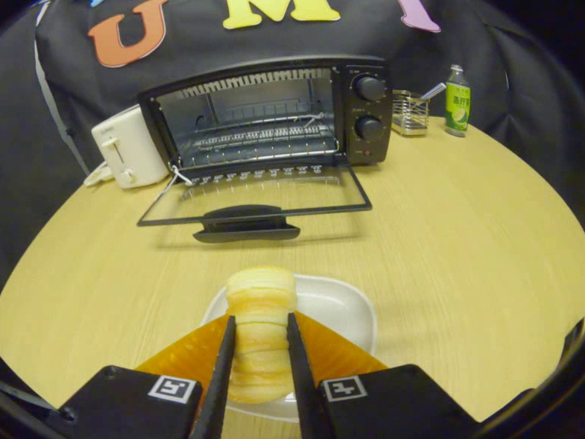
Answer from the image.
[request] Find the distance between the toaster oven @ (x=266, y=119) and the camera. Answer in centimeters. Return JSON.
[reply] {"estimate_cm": 44.3}
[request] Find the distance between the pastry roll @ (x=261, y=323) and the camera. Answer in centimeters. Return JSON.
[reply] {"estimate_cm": 12.6}
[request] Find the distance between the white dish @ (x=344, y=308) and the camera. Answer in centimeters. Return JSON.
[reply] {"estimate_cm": 17.6}
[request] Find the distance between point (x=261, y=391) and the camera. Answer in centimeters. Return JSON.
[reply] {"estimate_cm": 9.7}
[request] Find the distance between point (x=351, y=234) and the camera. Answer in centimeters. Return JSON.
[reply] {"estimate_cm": 25.0}
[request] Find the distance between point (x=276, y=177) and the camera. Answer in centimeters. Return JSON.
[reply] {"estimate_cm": 34.4}
